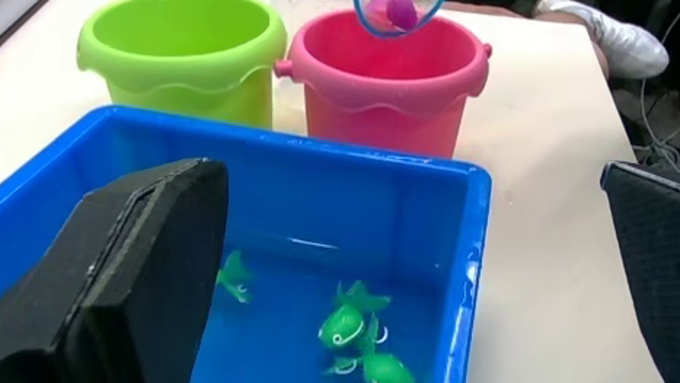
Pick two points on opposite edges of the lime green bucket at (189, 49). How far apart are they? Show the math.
True size ≈ 10.1 cm
Endpoints: (81, 31), (271, 64)
Size in the image = √((271 - 81)² + (64 - 31)²) = 193 px
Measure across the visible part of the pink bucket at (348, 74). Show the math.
True size ≈ 11.3 cm
Endpoints: (277, 64), (479, 93)
Size in the image = √((479 - 277)² + (93 - 64)²) = 204 px
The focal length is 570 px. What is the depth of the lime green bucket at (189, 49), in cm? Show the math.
Distance = focal length × true size / size in the image = 570 × 10.1 / 193 = 29.8 cm
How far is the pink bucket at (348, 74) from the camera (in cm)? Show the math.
Distance = focal length × true size / size in the image = 570 × 11.3 / 204 = 31.6 cm
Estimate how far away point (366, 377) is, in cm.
23.8
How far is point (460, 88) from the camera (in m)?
0.304
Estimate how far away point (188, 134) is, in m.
0.281
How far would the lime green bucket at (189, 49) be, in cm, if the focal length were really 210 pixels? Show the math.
Distance = focal length × true size / size in the image = 210 × 10.1 / 193 = 11.0 cm
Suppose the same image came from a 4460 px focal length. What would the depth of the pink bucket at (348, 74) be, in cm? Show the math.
Distance = focal length × true size / size in the image = 4460 × 11.3 / 204 = 247.0 cm
